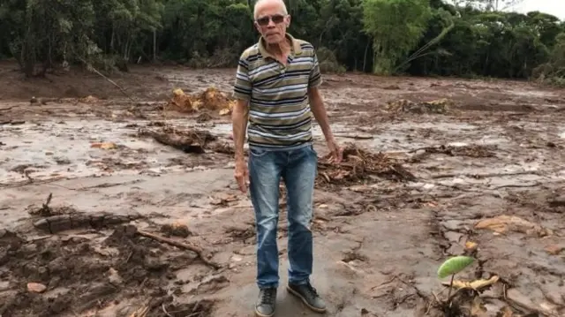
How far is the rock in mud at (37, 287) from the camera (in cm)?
371.3
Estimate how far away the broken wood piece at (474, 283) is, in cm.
373.4
